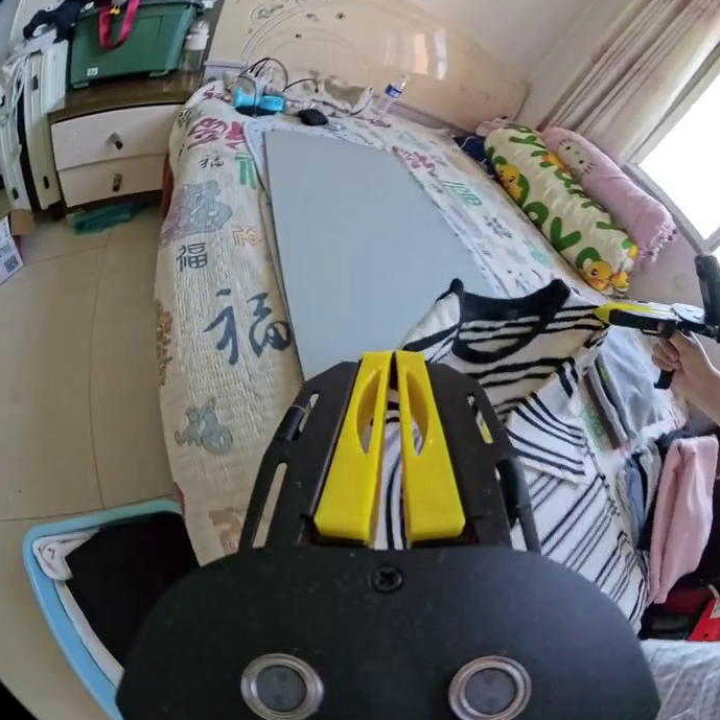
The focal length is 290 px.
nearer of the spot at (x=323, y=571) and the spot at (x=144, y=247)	the spot at (x=323, y=571)
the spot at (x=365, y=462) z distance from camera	7.9 cm
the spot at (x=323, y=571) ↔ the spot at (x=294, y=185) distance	66.4 cm
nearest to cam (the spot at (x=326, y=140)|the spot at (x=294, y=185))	the spot at (x=294, y=185)
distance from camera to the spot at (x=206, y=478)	28.5 cm
